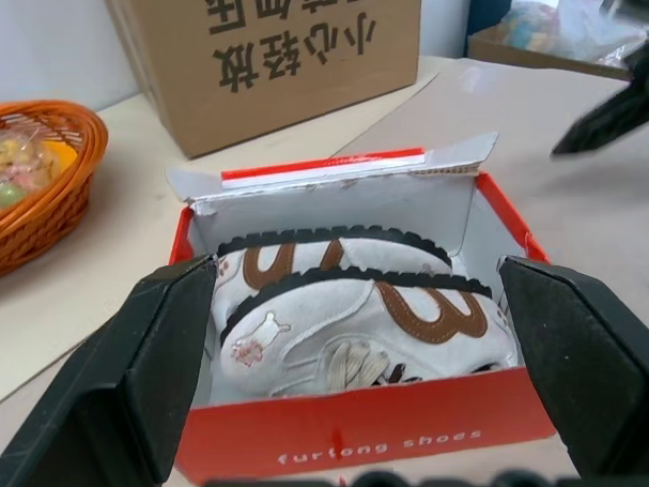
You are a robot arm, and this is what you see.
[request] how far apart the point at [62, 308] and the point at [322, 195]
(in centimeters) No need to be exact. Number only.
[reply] 22
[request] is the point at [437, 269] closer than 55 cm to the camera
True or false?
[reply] true
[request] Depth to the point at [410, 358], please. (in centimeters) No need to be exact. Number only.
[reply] 19
